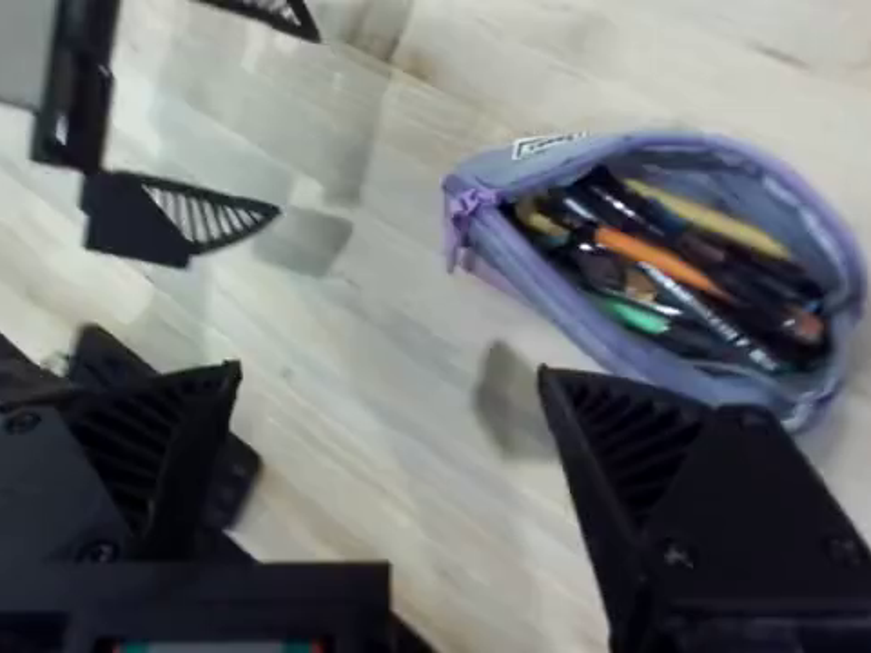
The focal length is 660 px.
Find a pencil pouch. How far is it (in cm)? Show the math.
Position in the image: (706, 169)
Edges: (445, 183), (858, 316)
Size in pixels = √((858 - 445)² + (316 - 183)²) = 434 px
Real size ≈ 20.9 cm
Depth = focal length × real size / size in pixels = 660 × 20.9 / 434 = 31.8 cm
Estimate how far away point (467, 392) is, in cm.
42.5
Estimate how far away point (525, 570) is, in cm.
41.2
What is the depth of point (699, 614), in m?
0.101
